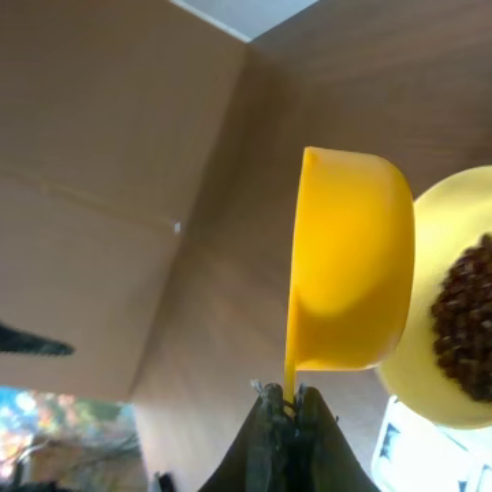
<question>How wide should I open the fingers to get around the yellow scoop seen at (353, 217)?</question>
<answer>The true width of the yellow scoop seen at (353, 217) is 0.029 meters.</answer>
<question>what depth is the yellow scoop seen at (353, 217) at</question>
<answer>The yellow scoop seen at (353, 217) lies at roughly 0.105 meters from the camera.</answer>
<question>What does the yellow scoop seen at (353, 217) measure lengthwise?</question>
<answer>At its longest, the yellow scoop seen at (353, 217) measures roughly 0.055 meters.</answer>
